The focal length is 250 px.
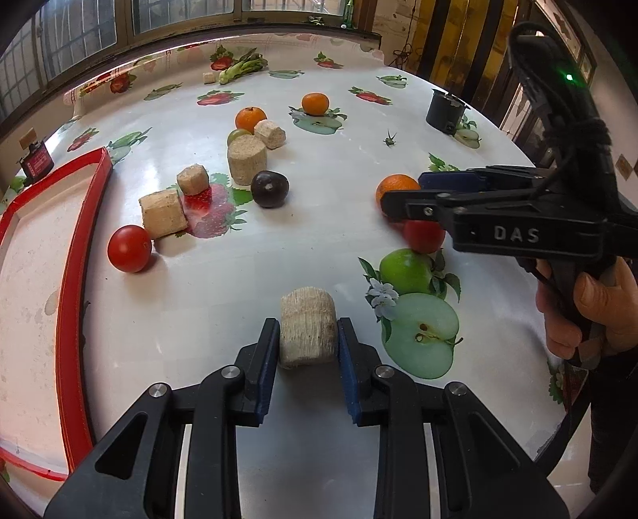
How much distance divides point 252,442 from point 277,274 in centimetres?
9.8

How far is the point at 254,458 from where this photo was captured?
91 mm

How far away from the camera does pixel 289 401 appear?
0.110 metres

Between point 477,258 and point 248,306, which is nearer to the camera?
point 248,306

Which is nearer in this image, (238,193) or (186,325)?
(186,325)

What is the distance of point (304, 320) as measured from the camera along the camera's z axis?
0.358 ft

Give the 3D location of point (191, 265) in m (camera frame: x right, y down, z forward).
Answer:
(-0.074, 0.002, 0.148)

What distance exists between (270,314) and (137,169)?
0.213m

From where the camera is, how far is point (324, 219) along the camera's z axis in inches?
7.02

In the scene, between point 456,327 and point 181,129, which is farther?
point 181,129

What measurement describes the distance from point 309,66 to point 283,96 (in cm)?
28.2

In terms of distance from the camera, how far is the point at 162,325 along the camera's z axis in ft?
0.405

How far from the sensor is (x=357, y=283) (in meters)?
0.151

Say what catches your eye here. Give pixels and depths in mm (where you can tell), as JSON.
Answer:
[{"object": "red-rimmed tray", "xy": [76, 256]}, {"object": "beige cork-like cylinder", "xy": [307, 329], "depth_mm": 106}, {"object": "dark plum", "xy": [270, 189], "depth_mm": 167}]

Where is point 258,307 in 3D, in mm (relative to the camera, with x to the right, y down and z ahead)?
(-28, 26, 137)

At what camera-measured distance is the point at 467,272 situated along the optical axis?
16.5cm

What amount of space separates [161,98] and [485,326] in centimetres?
57.1

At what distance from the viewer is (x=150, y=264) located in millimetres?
144
